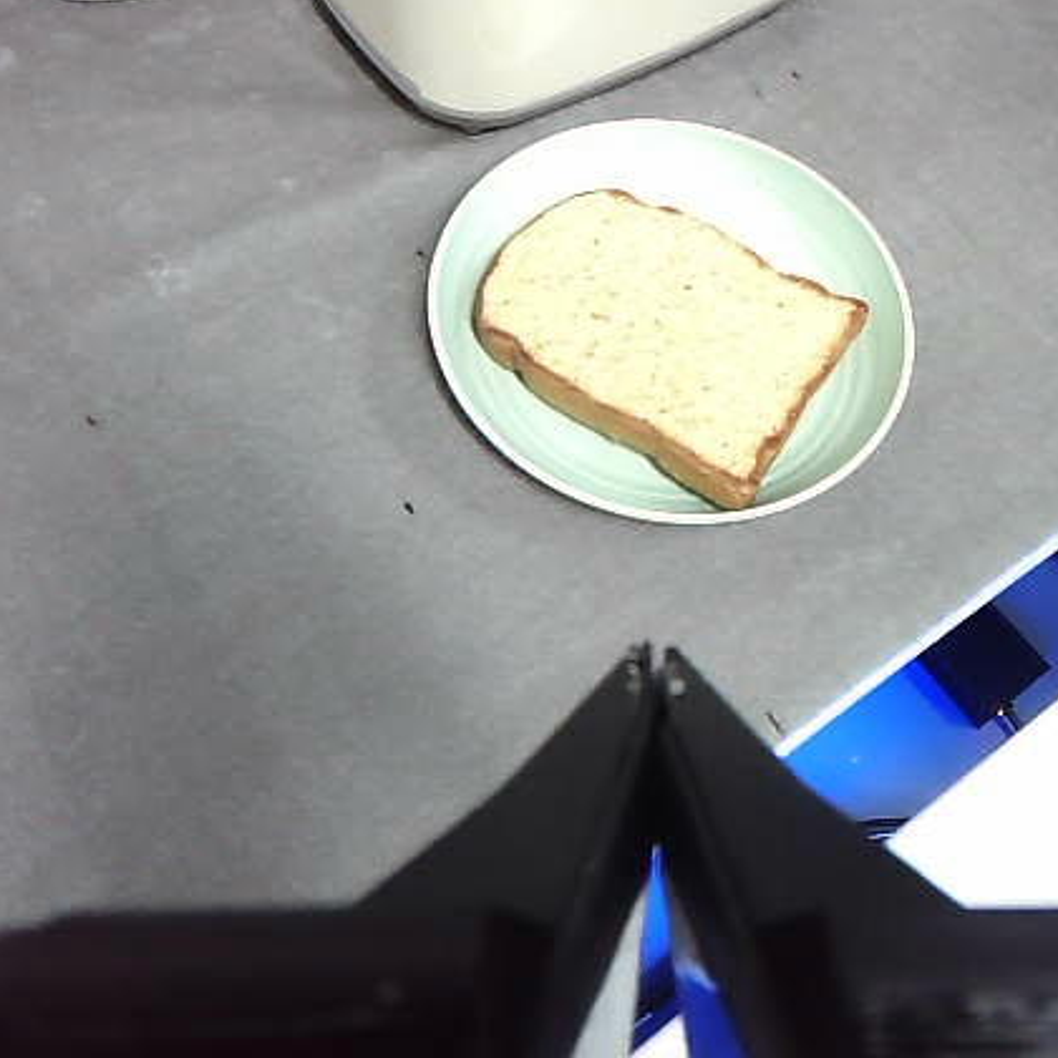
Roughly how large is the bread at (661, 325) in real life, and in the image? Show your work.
Real size ~ 14.0 cm
Edges: (514, 236), (801, 410)
Size in pixels = sqrt((801 - 514)**2 + (410 - 236)**2) = 336 px
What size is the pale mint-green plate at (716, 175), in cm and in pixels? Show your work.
Real size ~ 19.8 cm
Edges: (428, 287), (909, 356)
Size in pixels = sqrt((909 - 428)**2 + (356 - 287)**2) = 486 px
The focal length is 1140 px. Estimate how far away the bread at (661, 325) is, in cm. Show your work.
Distance from the camera = focal length * real size / size in pixels = 1140 * 14.0 / 336 = 47.5 cm
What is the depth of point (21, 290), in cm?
46.0
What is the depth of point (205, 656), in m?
0.403
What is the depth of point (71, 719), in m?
0.387
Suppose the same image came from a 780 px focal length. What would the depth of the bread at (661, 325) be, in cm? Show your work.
Distance from the camera = focal length * real size / size in pixels = 780 * 14.0 / 336 = 32.5 cm
